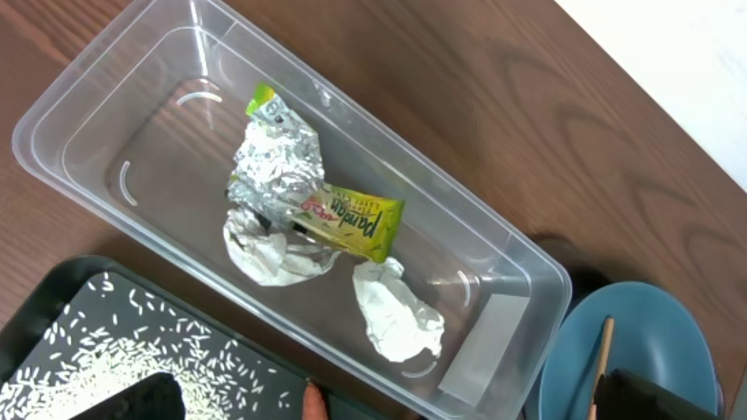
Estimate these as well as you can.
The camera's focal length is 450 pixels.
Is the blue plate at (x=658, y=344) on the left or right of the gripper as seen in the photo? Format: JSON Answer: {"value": "right"}
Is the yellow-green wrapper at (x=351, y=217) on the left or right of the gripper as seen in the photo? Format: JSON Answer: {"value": "left"}
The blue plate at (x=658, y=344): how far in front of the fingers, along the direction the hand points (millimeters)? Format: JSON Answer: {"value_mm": 272}
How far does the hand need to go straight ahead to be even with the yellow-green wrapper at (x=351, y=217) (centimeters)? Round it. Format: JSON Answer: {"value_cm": 23}
